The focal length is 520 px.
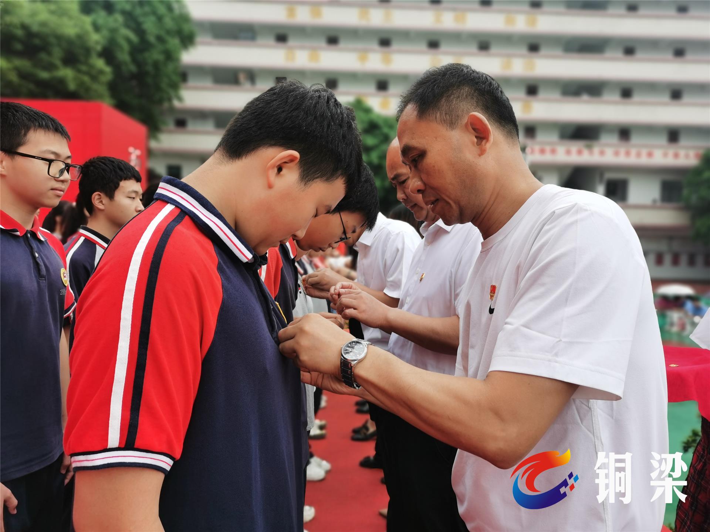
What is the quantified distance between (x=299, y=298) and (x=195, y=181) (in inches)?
59.1

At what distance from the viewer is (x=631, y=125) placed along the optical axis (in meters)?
28.6

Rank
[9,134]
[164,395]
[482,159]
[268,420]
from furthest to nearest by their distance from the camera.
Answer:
[9,134] → [482,159] → [268,420] → [164,395]

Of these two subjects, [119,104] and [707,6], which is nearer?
[119,104]

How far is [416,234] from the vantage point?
3990 mm

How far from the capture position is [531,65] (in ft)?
94.0

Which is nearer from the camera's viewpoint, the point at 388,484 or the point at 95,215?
the point at 388,484

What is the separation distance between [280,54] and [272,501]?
96.6 feet

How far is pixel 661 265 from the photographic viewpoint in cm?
2853

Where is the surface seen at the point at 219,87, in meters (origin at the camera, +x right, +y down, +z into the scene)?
(-7.11, -9.39, 27.22)

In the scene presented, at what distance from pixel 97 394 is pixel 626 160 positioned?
31077 millimetres

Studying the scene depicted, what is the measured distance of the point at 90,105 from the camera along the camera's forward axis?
10375 millimetres

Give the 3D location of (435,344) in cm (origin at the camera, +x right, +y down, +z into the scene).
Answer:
(38, 37, 246)

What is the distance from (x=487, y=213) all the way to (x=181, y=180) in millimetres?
888

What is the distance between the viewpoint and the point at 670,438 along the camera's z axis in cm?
637

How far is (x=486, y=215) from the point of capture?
61.9 inches

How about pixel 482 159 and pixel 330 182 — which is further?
pixel 482 159

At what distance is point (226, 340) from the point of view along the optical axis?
103 centimetres

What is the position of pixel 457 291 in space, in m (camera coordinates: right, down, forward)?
(0.52, 0.13, 2.62)

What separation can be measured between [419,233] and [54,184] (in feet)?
10.8

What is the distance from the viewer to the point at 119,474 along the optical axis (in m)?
0.88

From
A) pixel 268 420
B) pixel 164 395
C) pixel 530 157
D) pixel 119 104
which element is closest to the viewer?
pixel 164 395

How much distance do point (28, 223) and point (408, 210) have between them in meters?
3.34
